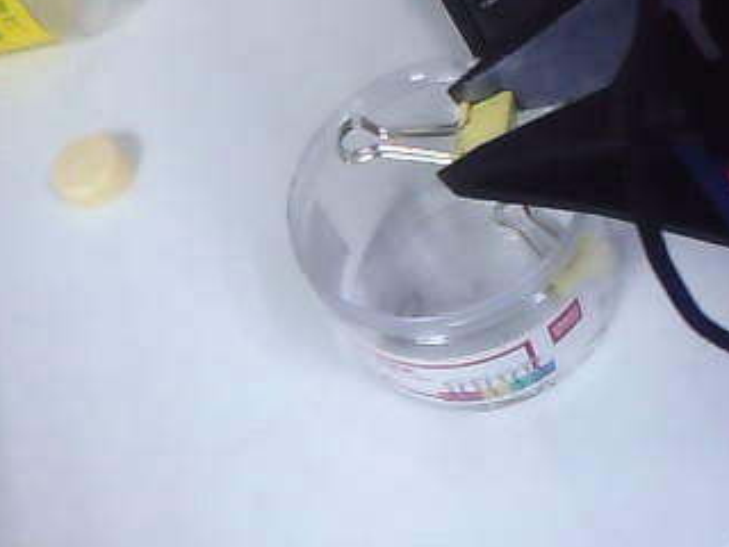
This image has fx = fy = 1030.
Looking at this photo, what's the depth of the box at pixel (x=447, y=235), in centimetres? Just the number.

39.0

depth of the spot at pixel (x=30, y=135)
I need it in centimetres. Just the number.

49.4

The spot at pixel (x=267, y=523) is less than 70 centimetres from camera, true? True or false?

True

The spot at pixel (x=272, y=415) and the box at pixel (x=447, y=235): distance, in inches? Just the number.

3.7

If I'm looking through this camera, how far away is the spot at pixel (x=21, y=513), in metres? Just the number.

0.391

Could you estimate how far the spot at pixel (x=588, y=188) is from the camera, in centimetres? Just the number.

25.0

